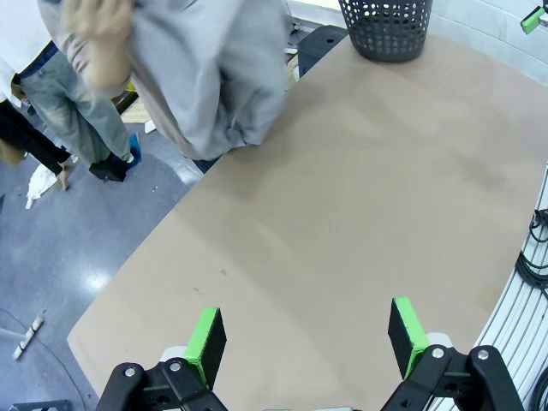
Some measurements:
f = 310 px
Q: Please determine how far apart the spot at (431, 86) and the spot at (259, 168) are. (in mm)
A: 427mm.
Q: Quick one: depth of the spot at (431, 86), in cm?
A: 59.3cm.
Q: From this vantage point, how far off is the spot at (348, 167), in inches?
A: 21.7in.
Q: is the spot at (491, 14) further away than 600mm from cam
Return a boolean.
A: True
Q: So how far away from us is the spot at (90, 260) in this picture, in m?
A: 1.661m.
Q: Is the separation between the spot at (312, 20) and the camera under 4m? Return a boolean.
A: True
